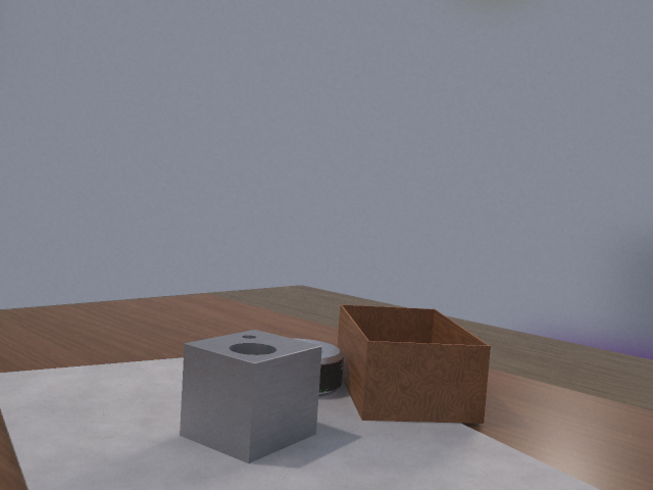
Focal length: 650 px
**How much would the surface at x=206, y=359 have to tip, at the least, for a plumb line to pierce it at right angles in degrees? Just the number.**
90

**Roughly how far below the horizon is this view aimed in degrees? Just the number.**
5

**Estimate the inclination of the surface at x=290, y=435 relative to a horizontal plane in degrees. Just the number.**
90

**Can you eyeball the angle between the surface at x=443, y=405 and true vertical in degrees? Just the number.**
0

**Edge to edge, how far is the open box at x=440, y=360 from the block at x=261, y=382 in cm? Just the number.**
5.1

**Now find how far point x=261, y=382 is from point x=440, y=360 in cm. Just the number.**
16.7

